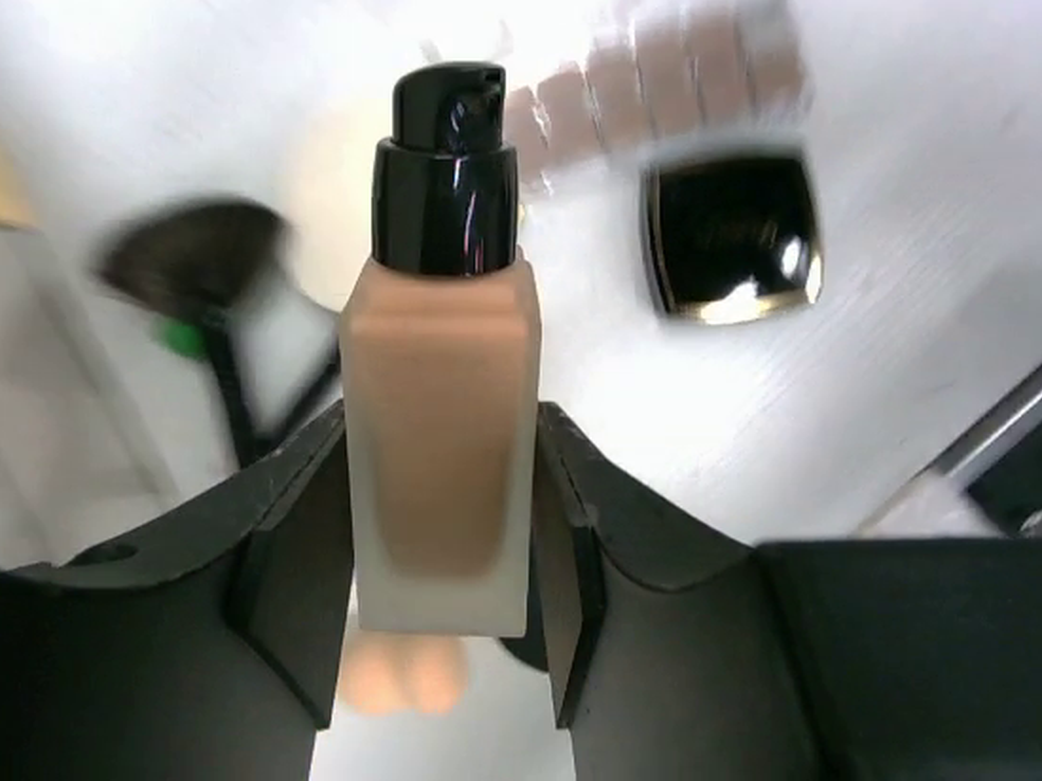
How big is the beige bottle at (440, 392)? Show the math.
Physical size: about 10.0 cm
Edge pixels: (440, 65), (440, 634)
Size in pixels = 634 - 65 = 569 px
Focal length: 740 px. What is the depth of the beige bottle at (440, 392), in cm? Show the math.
Depth = focal length * physical size / size in pixels = 740 * 10.0 / 569 = 13.0 cm
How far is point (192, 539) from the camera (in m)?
0.078
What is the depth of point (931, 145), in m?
0.320
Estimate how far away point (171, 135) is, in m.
0.328
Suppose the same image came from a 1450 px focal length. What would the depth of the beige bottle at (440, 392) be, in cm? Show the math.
Depth = focal length * physical size / size in pixels = 1450 * 10.0 / 569 = 25.5 cm
